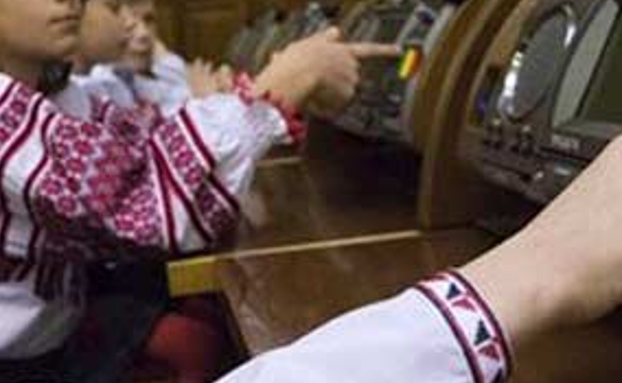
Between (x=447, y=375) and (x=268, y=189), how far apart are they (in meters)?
1.01

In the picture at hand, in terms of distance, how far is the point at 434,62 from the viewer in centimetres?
126

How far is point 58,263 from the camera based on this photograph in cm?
144

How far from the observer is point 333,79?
1.40m

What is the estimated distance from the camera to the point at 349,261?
1.06m

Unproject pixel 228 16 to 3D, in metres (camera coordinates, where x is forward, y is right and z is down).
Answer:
(4.03, -0.27, -0.57)

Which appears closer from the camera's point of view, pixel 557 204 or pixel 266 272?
pixel 557 204

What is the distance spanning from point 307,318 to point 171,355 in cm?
78

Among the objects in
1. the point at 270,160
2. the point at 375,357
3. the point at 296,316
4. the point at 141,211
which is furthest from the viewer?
the point at 270,160

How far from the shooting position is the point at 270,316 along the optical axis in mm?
894

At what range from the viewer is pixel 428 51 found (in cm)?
129

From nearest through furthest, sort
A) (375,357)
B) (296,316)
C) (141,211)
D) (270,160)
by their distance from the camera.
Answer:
(375,357) < (296,316) < (141,211) < (270,160)

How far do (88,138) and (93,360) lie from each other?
0.38 m

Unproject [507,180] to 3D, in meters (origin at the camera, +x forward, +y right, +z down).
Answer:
(0.97, 0.15, -0.01)

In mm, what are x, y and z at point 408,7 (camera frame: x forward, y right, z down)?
(1456, 113, -214)

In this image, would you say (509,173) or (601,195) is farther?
(509,173)

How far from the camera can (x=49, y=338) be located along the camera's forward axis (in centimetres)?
152

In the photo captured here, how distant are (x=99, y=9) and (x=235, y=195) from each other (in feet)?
4.89

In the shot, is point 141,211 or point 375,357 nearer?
point 375,357

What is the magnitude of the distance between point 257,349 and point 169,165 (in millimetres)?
513

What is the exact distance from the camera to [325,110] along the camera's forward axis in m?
1.49

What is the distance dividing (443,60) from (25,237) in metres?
0.50

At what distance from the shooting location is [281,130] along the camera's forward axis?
53.7 inches
